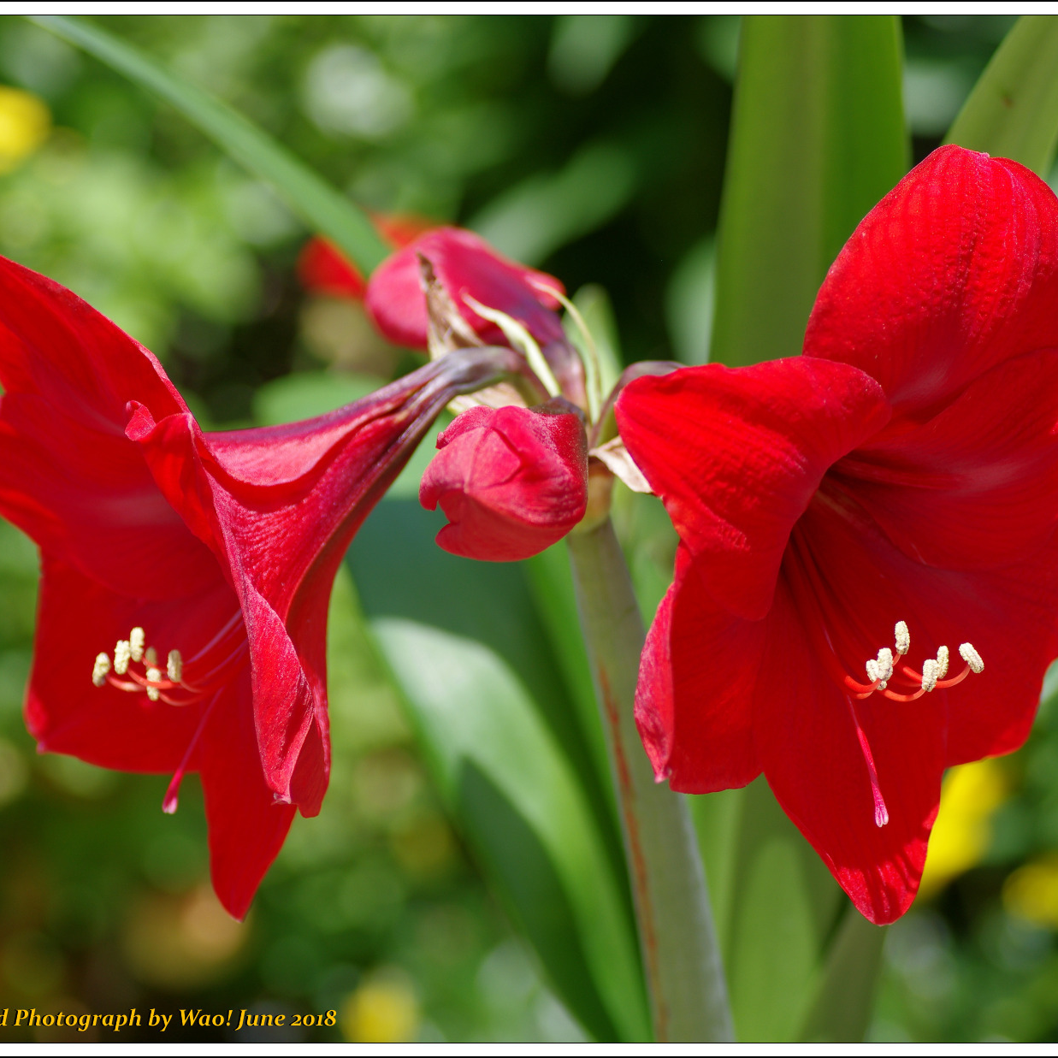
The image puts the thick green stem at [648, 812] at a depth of 38.6 cm.
